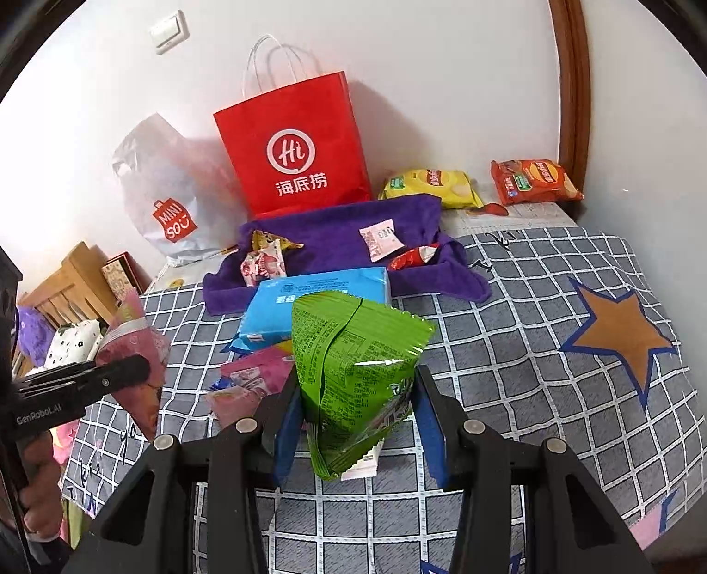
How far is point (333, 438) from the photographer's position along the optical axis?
0.322ft

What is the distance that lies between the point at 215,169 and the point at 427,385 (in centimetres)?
57.2

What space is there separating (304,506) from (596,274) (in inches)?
17.85

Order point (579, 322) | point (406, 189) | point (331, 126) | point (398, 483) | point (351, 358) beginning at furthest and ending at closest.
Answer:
1. point (406, 189)
2. point (331, 126)
3. point (579, 322)
4. point (398, 483)
5. point (351, 358)

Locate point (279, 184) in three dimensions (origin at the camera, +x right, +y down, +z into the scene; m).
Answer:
(-0.135, -0.188, 0.484)

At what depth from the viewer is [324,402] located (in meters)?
0.09

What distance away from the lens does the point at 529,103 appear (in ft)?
1.38

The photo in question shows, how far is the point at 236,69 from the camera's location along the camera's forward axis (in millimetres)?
403

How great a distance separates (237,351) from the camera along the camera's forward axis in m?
0.33

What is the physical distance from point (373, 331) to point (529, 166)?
0.59 m

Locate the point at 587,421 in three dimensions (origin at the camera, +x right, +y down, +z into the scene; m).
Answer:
(0.212, 0.119, 0.171)

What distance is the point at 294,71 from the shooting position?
16.53 inches

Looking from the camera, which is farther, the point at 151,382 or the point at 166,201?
the point at 166,201

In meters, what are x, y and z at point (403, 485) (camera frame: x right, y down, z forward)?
(0.040, 0.158, 0.186)

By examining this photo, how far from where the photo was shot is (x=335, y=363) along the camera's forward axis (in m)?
0.09

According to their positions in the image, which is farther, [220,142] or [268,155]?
[220,142]

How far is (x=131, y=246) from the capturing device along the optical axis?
700 mm

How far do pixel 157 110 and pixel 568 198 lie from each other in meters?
0.91

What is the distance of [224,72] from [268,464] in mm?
631

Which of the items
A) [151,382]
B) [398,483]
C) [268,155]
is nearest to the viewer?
[151,382]

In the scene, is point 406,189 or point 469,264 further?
point 406,189

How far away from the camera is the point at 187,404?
0.28 metres

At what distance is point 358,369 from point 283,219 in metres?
0.48
